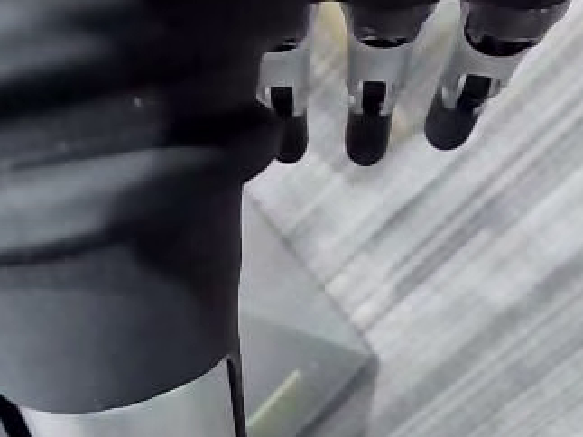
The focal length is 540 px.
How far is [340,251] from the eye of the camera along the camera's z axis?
0.787m

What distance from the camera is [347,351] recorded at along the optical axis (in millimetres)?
677

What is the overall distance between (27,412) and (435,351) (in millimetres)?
651

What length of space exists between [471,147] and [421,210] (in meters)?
0.100

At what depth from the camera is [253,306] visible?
570 millimetres

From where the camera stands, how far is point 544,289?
0.629 metres

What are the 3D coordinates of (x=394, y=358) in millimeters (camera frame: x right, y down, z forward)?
(134, 182, 695)

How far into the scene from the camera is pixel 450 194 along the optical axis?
0.721 meters

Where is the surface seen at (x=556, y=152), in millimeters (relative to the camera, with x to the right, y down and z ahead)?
(313, -75, 666)

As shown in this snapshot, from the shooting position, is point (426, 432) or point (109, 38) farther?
point (426, 432)

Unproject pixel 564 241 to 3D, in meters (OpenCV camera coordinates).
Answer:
(0.312, 0.027, 0.634)

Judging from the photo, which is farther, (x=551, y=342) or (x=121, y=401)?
(x=551, y=342)

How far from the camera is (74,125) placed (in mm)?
46

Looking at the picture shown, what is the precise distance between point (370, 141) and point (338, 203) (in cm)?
63.7

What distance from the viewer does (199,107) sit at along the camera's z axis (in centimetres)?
5.0

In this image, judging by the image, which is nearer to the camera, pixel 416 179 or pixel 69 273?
pixel 69 273

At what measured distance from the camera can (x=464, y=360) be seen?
65.0 cm

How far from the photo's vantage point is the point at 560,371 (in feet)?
1.965

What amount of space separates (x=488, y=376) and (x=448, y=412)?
0.065 meters

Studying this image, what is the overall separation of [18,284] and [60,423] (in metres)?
0.034
